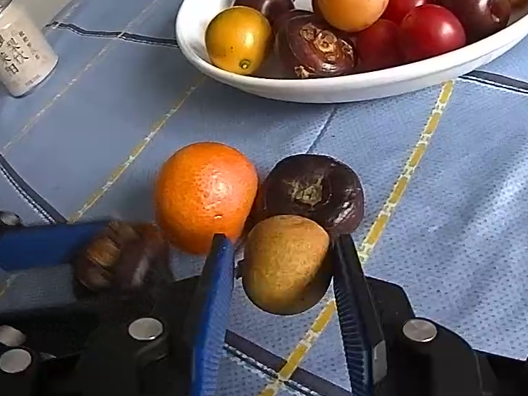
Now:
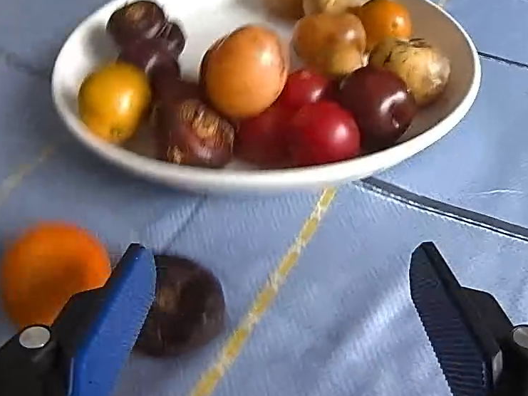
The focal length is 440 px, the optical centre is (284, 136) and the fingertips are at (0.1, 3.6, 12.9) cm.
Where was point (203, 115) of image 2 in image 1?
[321, 35]
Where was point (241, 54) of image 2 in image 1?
out of view
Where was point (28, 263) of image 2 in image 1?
[180, 182]
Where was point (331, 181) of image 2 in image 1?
[445, 71]
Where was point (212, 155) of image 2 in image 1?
[335, 67]
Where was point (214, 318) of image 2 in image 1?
[354, 207]
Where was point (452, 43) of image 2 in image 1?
out of view
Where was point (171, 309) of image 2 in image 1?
[315, 199]
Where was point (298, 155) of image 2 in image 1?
[411, 54]
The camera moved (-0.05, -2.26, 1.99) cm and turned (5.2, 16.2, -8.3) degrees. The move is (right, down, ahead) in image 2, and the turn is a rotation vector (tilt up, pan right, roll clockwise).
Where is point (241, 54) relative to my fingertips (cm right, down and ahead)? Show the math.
Match in image 1: out of view, so can't triangulate
Estimated depth ≈ 18.0 cm
Right of the camera = (x − centre x) × depth / focal length = (241 − 284) × 18.0 / 440 = -1.8 cm
Down from the camera = (y − centre y) × depth / focal length = (54 − 136) × 18.0 / 440 = -3.4 cm
From the fingertips = (right, down, depth) − fingertips = (-1.8, -3.4, 18.0) − (0.1, 3.6, 12.9) = (-1.9, -7.0, 5.1) cm
If I closed now, would that point be between the fingertips? no
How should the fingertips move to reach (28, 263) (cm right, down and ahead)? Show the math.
Match in image 1: (180, 182)
Lens distortion: too large to triangulate
Estimated depth ≈ 12.8 cm
Right of the camera ≈ -8.8 cm
Down from the camera ≈ 4.4 cm
From the fingertips = (right, down, depth) − fingertips = (-8.8, 4.4, 12.8) − (0.1, 3.6, 12.9) = (-8.9, 0.8, -0.1) cm
If I closed now, would that point be between the fingertips? no
